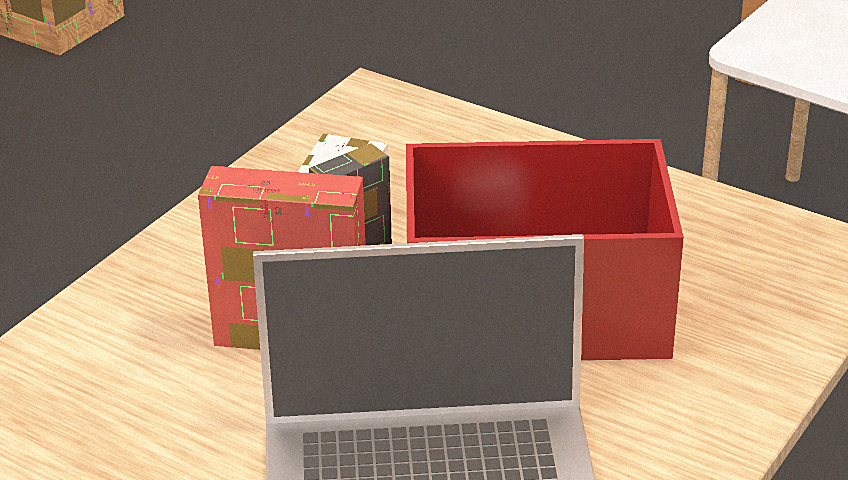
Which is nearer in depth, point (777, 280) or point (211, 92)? point (777, 280)
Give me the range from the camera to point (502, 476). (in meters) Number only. 1.79
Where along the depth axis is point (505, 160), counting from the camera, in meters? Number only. 2.03
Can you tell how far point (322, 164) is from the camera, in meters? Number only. 1.99
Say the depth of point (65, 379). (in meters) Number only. 1.95
